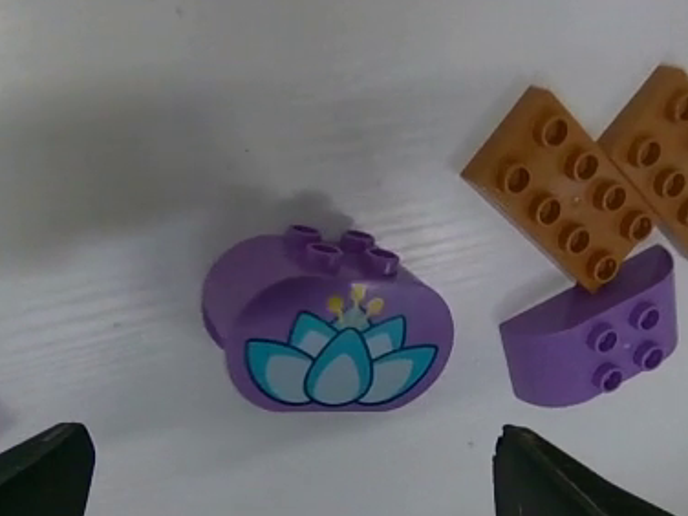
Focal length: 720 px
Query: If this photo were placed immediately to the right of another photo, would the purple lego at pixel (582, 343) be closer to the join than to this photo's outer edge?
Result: No
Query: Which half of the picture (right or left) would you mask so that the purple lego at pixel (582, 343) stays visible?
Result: Left
